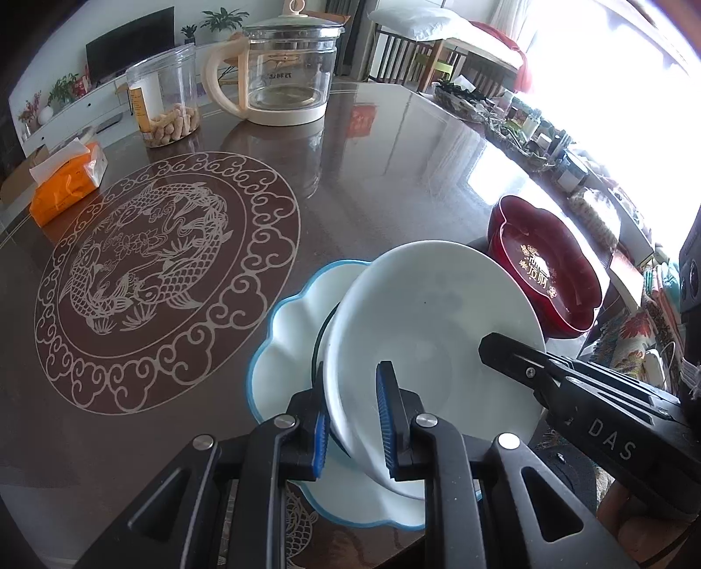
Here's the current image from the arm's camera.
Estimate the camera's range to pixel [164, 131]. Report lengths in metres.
about 0.271 metres

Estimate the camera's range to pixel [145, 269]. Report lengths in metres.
about 0.203 metres

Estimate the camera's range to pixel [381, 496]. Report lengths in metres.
about 0.121 metres

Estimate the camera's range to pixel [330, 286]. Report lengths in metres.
about 0.177 metres

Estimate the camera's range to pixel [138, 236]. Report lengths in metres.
about 0.218 metres

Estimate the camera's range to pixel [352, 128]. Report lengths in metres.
about 0.377 metres

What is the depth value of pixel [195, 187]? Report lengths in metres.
about 0.261 metres

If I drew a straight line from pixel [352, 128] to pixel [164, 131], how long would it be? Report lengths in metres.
about 0.307 metres

